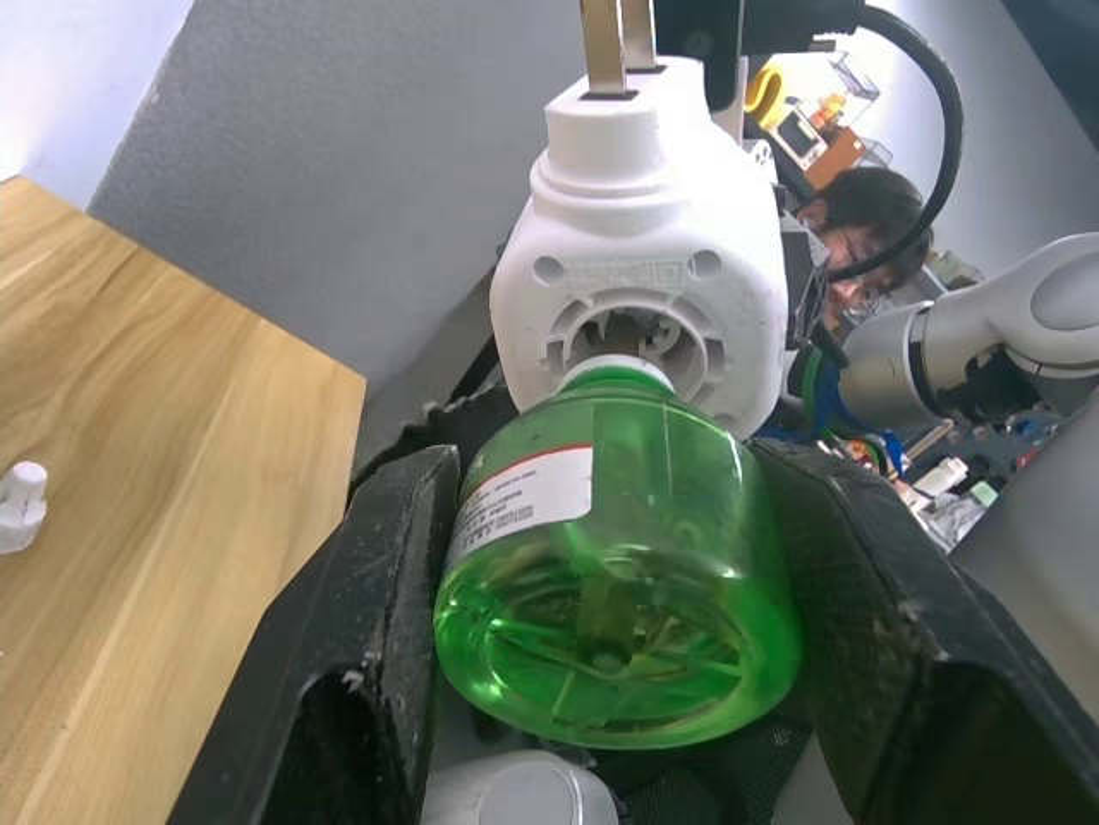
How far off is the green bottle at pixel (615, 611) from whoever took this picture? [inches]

Approximately 2.9 in.

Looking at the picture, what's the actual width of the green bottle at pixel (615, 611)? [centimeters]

That'd be about 4.0 cm.

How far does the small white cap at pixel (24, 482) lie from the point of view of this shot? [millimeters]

280 mm or so.

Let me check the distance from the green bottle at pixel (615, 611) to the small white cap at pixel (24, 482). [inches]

Looks like 12.1 in.

